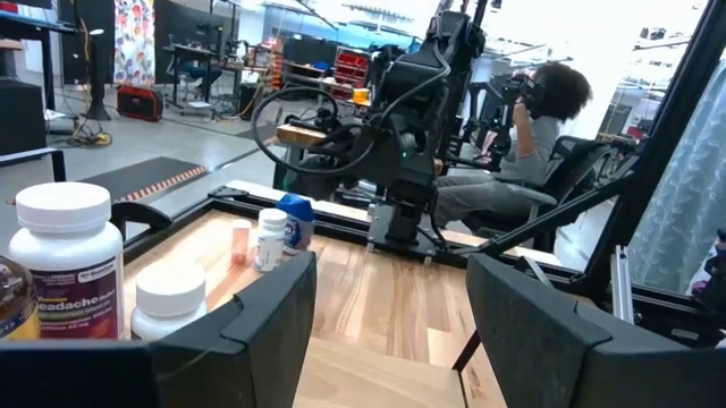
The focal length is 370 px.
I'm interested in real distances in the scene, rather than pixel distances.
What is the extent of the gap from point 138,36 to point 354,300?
198.85 inches

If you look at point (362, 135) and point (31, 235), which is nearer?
point (31, 235)

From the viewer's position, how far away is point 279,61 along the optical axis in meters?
4.75

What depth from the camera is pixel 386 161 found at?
438 mm

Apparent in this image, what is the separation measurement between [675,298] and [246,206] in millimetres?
815

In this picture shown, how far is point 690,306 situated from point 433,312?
1.670 feet

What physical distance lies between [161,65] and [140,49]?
393 mm

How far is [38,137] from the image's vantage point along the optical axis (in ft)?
8.72

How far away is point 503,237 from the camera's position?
0.65 metres

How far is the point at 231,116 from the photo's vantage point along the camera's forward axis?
207.68 inches

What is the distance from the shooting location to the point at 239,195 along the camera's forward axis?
2.408ft

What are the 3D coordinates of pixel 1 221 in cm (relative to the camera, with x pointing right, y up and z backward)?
(-186.8, -7.6, -186.8)

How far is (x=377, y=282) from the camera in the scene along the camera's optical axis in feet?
1.84

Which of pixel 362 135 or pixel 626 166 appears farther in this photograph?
pixel 626 166

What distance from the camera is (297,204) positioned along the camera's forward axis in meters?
0.56

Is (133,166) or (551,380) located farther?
(133,166)

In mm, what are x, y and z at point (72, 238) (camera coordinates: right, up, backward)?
(-199, -22, -247)
